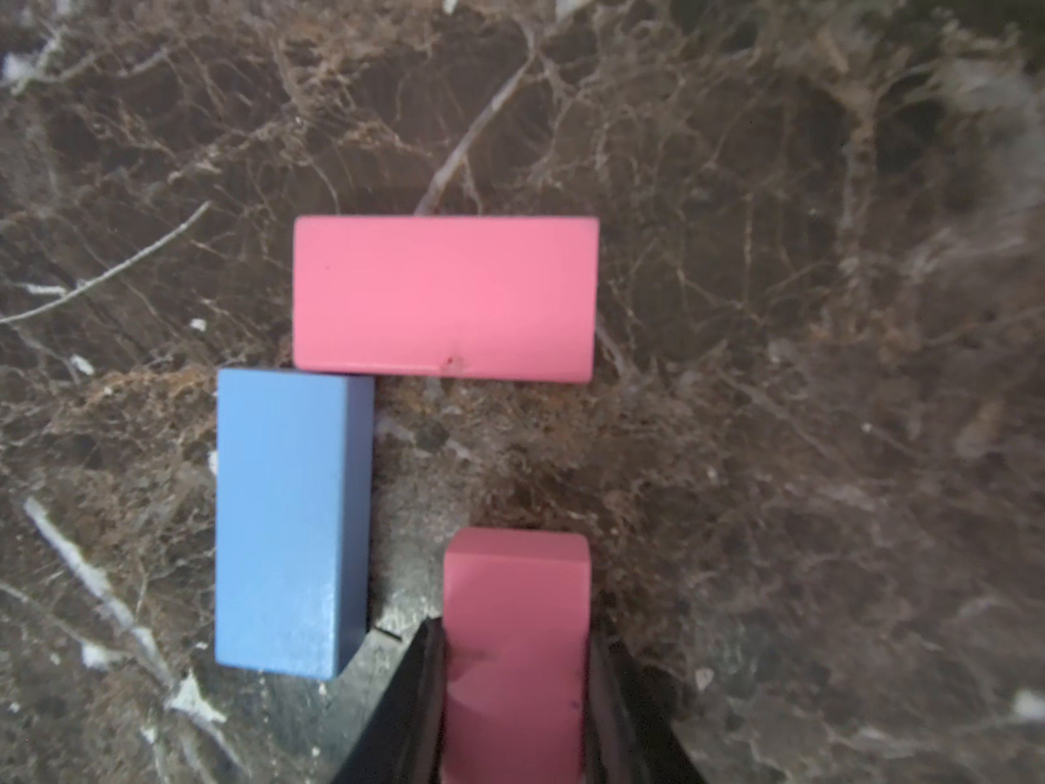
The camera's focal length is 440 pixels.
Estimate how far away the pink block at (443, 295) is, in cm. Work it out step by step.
Actual size: about 6.0 cm
Edges: (292, 292), (596, 300)
Apparent size = sqrt((596 - 292)^2 + (300 - 292)^2) = 304 px
Depth = focal length * actual size / apparent size = 440 * 6.0 / 304 = 8.7 cm
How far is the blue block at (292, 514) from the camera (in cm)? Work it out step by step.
Actual size: about 6.0 cm
Edges: (288, 674), (297, 372)
Apparent size = sqrt((297 - 288)^2 + (674 - 372)^2) = 302 px
Depth = focal length * actual size / apparent size = 440 * 6.0 / 302 = 8.7 cm
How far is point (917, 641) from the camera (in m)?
0.094
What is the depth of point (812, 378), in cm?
9.3
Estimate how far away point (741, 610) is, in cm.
9.7
